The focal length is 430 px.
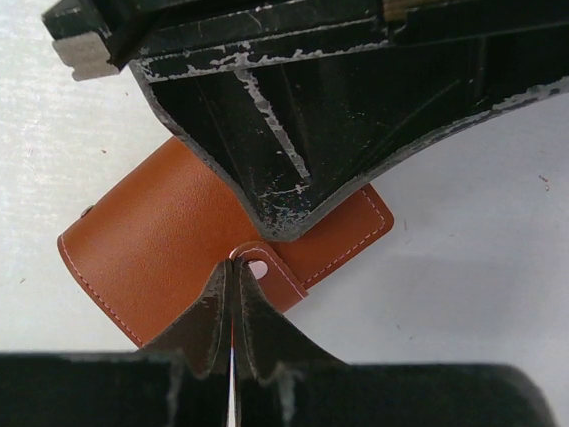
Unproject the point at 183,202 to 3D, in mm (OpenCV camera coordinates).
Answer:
(-36, -4, 153)

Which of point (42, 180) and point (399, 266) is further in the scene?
point (399, 266)

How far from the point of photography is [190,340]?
3.16 inches

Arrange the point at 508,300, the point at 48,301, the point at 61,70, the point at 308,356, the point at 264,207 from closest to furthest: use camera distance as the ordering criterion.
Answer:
the point at 308,356, the point at 264,207, the point at 61,70, the point at 48,301, the point at 508,300

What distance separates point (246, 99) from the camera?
9.8 centimetres

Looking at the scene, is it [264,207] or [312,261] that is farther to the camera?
[312,261]

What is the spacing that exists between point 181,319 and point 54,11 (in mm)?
63

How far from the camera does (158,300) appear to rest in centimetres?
15.8

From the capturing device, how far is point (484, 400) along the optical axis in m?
0.033

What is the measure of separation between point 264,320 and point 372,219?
0.077 m

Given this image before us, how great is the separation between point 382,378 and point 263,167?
0.088 metres

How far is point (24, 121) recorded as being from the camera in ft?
0.513

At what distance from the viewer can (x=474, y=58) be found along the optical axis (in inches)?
3.02

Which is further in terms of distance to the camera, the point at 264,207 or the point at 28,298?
the point at 28,298

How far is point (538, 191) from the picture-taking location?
0.643 ft

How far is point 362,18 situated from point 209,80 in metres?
0.043

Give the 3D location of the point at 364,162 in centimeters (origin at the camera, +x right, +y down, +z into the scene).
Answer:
(1.9, -1.2, 10.7)

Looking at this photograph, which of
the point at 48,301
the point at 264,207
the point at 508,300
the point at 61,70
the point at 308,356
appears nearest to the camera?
the point at 308,356

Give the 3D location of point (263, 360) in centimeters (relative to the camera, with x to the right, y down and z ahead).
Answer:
(-0.4, 2.4, 7.1)

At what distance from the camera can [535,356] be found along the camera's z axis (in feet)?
0.714

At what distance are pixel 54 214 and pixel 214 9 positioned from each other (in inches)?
5.19

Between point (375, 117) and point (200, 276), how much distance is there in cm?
9.1

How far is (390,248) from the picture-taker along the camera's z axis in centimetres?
19.2
